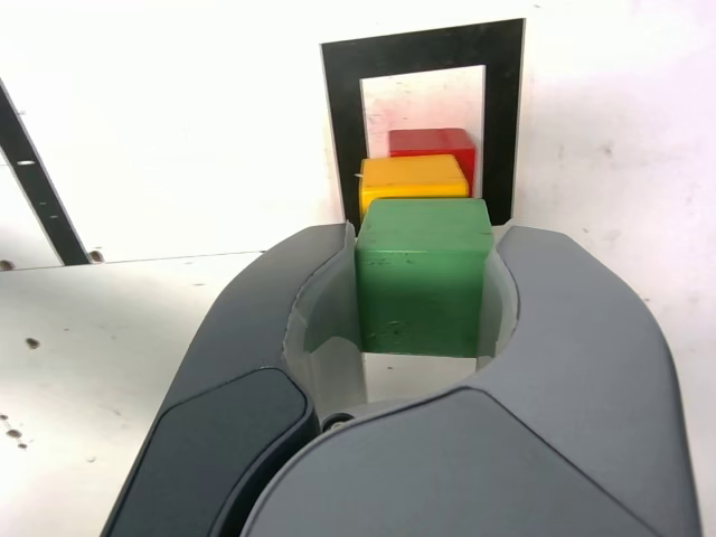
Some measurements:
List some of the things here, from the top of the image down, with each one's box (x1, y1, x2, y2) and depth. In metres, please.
1. red block: [388, 129, 477, 197], 0.206 m
2. yellow block: [360, 154, 469, 217], 0.176 m

